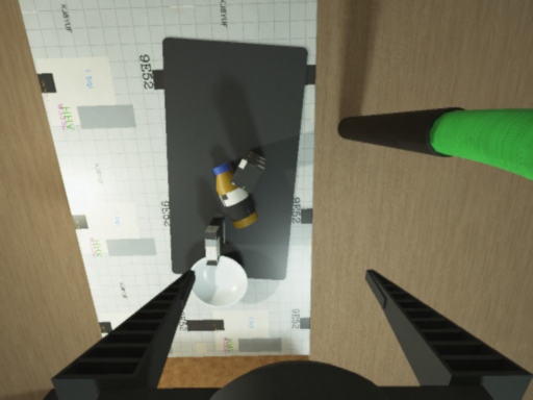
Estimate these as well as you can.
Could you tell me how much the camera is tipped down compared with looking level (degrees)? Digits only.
74
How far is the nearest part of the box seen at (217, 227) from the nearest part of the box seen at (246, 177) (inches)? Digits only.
4.0
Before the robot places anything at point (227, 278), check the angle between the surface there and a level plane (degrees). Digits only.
1
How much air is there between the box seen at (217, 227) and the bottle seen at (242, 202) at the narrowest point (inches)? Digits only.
0.6
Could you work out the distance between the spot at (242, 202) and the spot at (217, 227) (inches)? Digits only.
2.5
